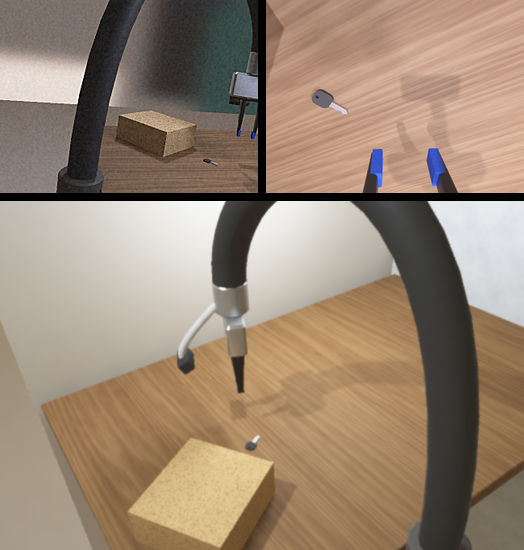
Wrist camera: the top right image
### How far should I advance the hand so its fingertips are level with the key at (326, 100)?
about 78mm

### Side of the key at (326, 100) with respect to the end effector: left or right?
left

